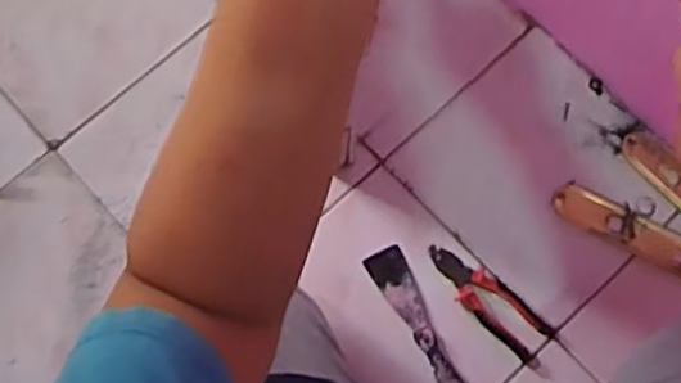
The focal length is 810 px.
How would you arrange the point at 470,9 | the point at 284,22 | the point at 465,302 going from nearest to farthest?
1. the point at 284,22
2. the point at 465,302
3. the point at 470,9

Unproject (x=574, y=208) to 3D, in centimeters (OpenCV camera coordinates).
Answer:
(29.1, 2.2, 101.9)

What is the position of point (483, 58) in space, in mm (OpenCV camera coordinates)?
(190, -177, 1089)

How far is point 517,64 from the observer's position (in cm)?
107.8

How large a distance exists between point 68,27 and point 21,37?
0.228 ft

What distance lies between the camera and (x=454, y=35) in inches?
42.86

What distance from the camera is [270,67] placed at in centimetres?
34.0

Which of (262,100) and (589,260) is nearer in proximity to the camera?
(262,100)

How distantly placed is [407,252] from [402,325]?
9.0 centimetres

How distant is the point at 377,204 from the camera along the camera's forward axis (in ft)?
3.383

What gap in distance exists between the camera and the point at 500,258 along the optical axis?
1039mm

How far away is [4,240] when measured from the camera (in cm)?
101.6

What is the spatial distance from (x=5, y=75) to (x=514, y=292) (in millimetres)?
728

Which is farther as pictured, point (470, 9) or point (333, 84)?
point (470, 9)

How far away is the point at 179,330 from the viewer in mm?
395

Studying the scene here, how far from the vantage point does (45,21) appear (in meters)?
1.103

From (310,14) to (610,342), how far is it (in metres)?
0.765

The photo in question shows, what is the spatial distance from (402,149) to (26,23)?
0.544m

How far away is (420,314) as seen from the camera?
38.85 inches

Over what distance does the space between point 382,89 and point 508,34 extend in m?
0.183

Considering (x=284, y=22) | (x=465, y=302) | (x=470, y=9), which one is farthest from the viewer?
(x=470, y=9)

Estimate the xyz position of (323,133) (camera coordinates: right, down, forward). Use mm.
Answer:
(-8, -27, 369)
